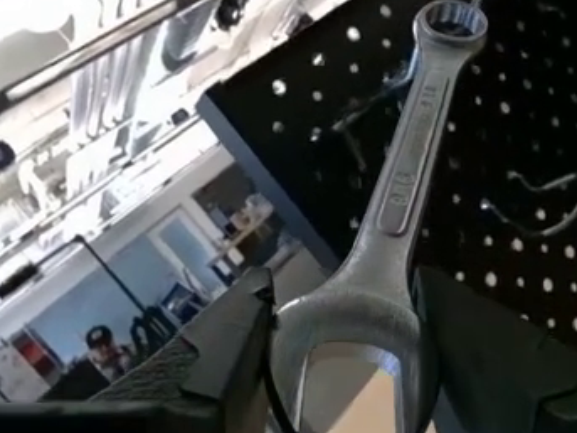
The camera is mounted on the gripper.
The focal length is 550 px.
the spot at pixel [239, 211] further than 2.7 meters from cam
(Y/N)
Y

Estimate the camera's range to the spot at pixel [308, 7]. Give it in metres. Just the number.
4.86

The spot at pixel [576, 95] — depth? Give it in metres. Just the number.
0.30

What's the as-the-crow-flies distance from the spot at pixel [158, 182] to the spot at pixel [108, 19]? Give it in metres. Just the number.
1.61

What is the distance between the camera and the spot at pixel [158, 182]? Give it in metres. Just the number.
4.56

